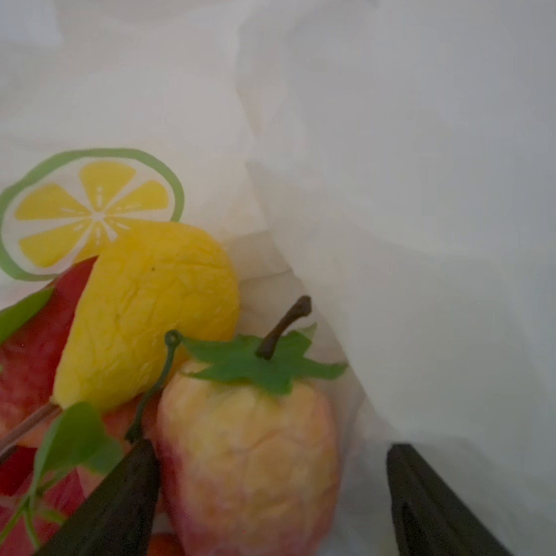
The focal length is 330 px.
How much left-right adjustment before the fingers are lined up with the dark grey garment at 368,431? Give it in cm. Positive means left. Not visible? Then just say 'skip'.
skip
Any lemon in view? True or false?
true
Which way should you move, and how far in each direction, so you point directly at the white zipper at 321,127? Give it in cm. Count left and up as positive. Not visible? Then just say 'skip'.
skip
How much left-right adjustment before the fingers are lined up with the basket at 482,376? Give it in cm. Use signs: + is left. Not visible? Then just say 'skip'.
skip
